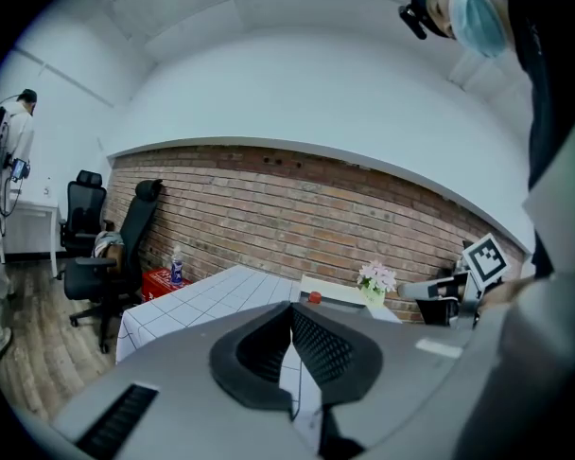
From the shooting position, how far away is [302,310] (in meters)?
0.09

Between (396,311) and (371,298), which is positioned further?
(396,311)

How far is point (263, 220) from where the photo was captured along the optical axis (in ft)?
2.53

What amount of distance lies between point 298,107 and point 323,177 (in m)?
0.41

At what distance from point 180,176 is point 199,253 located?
59.0 cm

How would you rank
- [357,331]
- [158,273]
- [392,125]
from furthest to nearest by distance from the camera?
1. [158,273]
2. [392,125]
3. [357,331]

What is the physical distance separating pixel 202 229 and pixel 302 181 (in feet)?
2.19

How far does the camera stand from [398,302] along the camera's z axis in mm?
652

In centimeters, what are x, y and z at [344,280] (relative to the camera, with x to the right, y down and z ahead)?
(30.3, 26.7, 70.2)

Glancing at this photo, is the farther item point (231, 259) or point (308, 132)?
point (231, 259)

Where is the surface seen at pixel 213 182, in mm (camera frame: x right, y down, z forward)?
(-471, -306, 825)

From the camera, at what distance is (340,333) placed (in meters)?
0.06

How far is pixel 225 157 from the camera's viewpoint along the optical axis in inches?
32.40

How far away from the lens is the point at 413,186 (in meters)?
0.67

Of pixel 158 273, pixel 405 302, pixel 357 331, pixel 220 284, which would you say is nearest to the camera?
pixel 357 331

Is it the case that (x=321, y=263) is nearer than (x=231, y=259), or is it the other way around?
(x=321, y=263)

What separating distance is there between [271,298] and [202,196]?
75.9 cm

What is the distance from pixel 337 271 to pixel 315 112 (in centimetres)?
84.1

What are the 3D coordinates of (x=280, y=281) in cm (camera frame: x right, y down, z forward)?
(-3.5, 25.5, 67.9)

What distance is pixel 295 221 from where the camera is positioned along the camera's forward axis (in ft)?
2.46

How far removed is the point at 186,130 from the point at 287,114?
2.263ft

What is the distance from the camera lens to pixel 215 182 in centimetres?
82.3

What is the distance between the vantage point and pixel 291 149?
0.71 m
